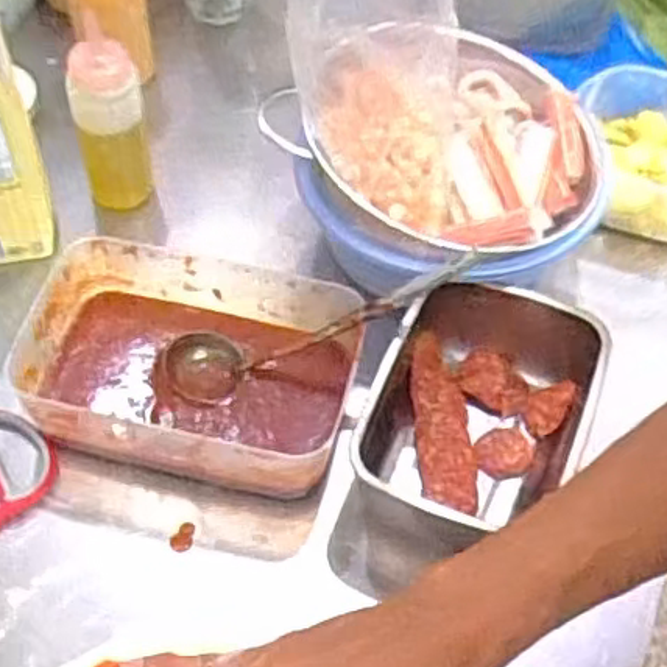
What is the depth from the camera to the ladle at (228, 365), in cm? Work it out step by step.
Edges: (159, 356), (470, 267)
Real size parallel to the image plane: about 21.8 cm
Size in pixels = sqrt((470 - 159)^2 + (356 - 267)^2) = 323 px
Focal length: about 900 px
Depth = focal length * real size / size in pixels = 900 * 21.8 / 323 = 60.7 cm
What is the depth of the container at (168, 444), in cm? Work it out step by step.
Edges: (20, 325), (346, 400)
Real size parallel to the image plane: about 23.2 cm
Size in pixels = sqrt((346 - 20)^2 + (400 - 325)^2) = 335 px
Depth = focal length * real size / size in pixels = 900 * 23.2 / 335 = 62.3 cm
